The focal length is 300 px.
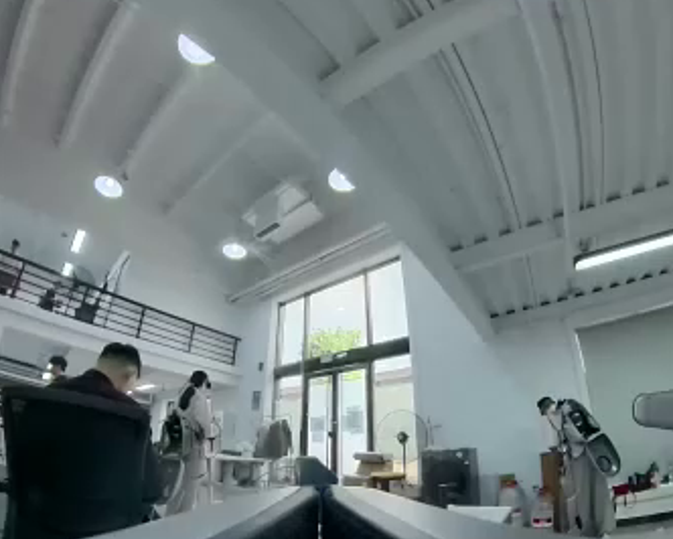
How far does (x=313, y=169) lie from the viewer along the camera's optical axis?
5722mm

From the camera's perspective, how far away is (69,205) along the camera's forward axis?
498.1cm

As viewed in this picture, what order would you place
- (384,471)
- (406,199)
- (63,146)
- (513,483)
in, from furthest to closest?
(63,146) > (384,471) > (513,483) > (406,199)

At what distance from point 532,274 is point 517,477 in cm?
276.5

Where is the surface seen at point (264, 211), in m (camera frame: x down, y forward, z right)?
(-1.218, 6.333, -1.463)

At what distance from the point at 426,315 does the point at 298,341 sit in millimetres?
3177

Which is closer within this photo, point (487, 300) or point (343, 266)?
point (487, 300)

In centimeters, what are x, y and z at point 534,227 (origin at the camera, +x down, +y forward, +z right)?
(-46.7, 277.0, 189.9)

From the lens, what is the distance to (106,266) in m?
5.634

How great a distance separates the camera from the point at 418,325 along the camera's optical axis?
16.939 feet

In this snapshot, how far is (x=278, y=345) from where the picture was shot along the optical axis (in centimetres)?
722.9

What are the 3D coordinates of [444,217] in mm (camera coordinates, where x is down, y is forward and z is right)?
(-488, 2776, 978)

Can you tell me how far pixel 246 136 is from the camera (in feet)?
16.708

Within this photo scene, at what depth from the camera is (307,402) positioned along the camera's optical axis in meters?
6.116

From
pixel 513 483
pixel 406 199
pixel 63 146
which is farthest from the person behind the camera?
pixel 63 146

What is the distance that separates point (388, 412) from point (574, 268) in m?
3.726

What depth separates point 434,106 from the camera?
1913 mm

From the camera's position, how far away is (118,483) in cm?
70.4

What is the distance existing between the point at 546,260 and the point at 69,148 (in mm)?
8064

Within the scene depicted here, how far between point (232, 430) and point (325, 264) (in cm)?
459.6

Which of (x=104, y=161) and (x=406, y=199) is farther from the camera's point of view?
(x=104, y=161)

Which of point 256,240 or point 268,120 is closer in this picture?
point 268,120

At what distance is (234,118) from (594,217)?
509.6 centimetres
